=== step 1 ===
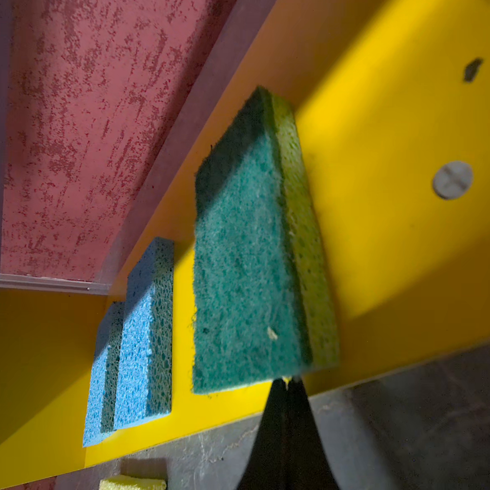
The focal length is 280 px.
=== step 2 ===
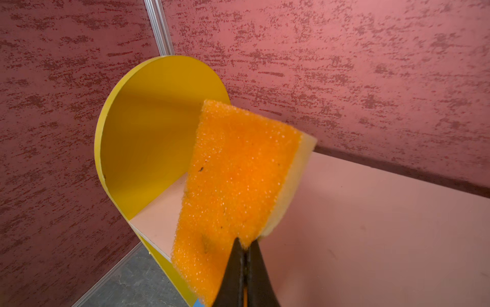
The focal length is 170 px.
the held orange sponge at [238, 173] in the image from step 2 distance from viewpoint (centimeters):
9.2
